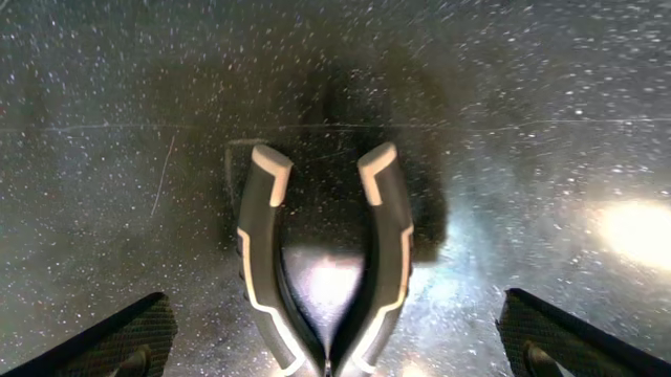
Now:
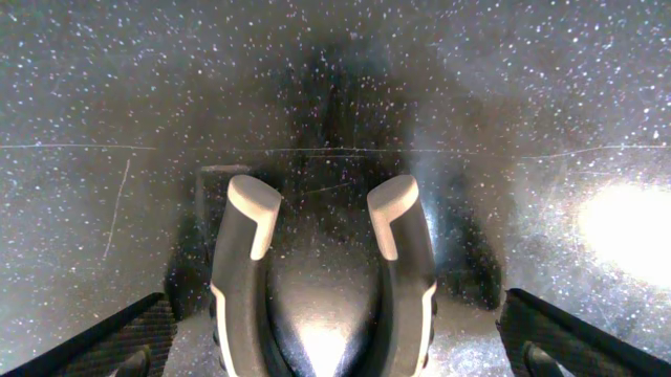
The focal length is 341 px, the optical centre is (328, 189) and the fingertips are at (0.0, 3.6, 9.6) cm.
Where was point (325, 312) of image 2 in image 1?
[327, 259]
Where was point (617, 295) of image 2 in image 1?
[560, 243]
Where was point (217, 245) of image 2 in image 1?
[243, 198]
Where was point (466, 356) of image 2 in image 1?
[442, 297]
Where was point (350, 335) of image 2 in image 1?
[347, 278]
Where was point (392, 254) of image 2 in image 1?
[376, 201]
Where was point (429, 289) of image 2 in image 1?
[407, 229]
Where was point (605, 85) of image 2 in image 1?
[537, 73]
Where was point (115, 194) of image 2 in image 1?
[162, 163]
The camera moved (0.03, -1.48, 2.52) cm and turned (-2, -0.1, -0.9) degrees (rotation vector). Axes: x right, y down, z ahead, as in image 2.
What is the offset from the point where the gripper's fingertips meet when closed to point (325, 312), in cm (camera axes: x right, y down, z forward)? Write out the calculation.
Same point in image 1: (327, 259)
Lens distortion: small
With the camera's turn undone = (327, 259) rotated by (2, 0.1, 0.9) degrees = (327, 247)
Parallax in y = 247 - 312 = -65 px
Pixels from centre = 247 - 189 = 58 px
Depth = (focal length * move down - pixels from centre * move ahead) / parallax = (341 * (-1.48) - 58 * 2.52) / (-65) = (-504.68 - 146.16) / (-65) = -650.84 / (-65) = 10.0 cm
Right of the camera = (x - centre x) * depth / focal length = (325 - 328) * 10.0 / 341 = -0.1 cm
Down from the camera = (y - centre y) * depth / focal length = (312 - 189) * 10.0 / 341 = 3.6 cm
From the fingertips = (right, down, depth) - fingertips = (-0.1, 3.6, 10.0) - (0.0, 3.6, 9.6) = (-0.1, 0.0, 0.4) cm
Between the fingers? yes
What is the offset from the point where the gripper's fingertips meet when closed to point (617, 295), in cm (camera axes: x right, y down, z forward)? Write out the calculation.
Same point in image 1: (560, 243)
Lens distortion: small
With the camera's turn undone = (560, 243) rotated by (2, 0.1, 0.9) degrees = (559, 235)
Parallax in y = 235 - 295 = -60 px
Pixels from centre = 235 - 189 = 46 px
Depth = (focal length * move down - pixels from centre * move ahead) / parallax = (341 * (-1.48) - 46 * 2.52) / (-60) = (-504.68 - 115.92) / (-60) = -620.6 / (-60) = 10.3 cm
Right of the camera = (x - centre x) * depth / focal length = (617 - 328) * 10.3 / 341 = 8.7 cm
Down from the camera = (y - centre y) * depth / focal length = (295 - 189) * 10.3 / 341 = 3.2 cm
From the fingertips = (right, down, depth) - fingertips = (8.7, 3.2, 10.3) - (0.0, 3.6, 9.6) = (8.7, -0.4, 0.7) cm
Between the fingers? no
